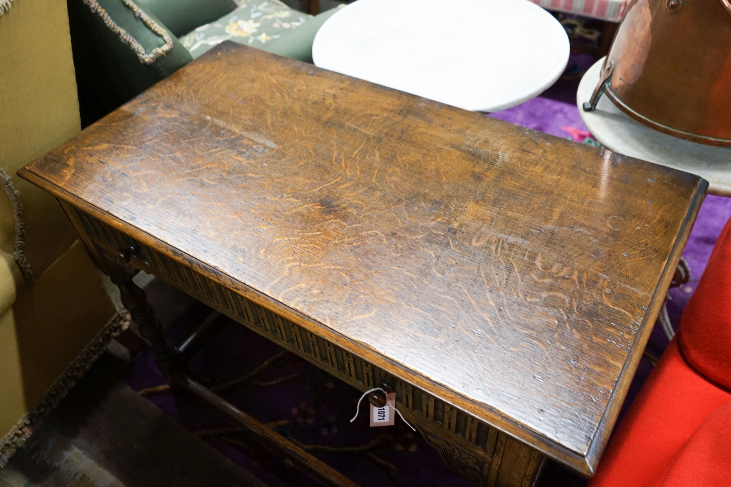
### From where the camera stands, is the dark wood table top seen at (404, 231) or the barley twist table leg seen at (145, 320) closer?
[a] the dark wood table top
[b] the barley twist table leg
a

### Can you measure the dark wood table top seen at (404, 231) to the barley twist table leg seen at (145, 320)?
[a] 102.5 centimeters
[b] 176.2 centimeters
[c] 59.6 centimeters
c

